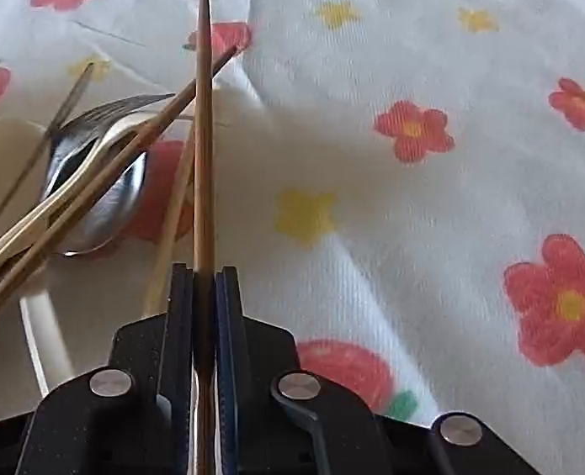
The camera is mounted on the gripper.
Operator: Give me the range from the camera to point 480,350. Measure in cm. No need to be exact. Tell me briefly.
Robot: Measured from the camera, point 480,350 is 16 centimetres away.
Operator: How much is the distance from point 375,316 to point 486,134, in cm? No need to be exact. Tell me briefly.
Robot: The direct distance between point 375,316 and point 486,134 works out to 10 centimetres.
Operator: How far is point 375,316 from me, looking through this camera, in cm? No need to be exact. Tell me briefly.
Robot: In this image, the depth of point 375,316 is roughly 17 centimetres.
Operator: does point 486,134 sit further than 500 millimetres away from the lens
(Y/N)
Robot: N
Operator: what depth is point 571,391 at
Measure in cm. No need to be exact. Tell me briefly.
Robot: The distance between the lens and point 571,391 is 15 centimetres.
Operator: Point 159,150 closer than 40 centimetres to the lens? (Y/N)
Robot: Y
